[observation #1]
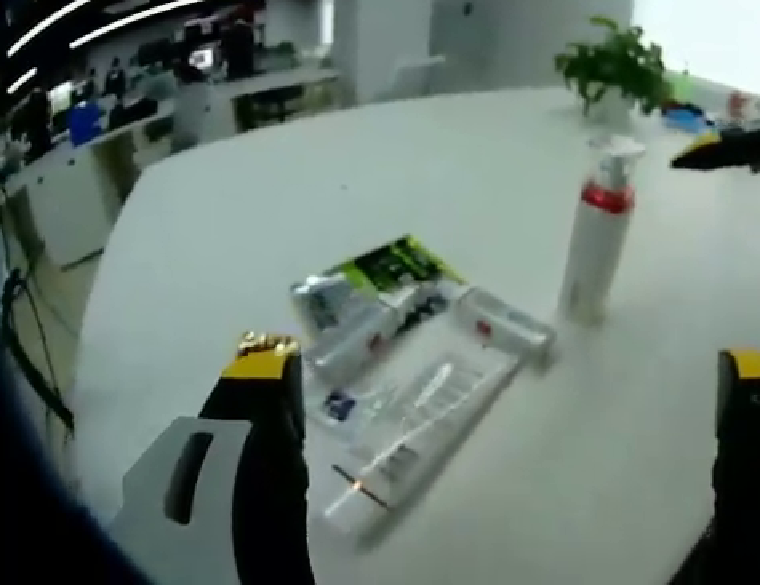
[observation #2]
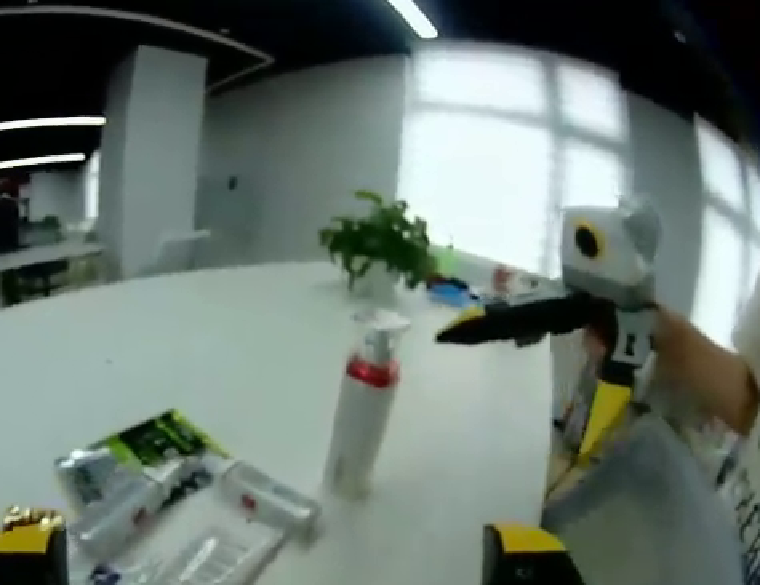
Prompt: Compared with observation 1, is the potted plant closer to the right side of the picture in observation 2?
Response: no

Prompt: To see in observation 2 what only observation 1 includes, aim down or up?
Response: down

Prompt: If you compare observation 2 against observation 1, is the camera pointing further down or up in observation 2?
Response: up

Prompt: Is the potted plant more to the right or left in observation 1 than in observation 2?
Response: right

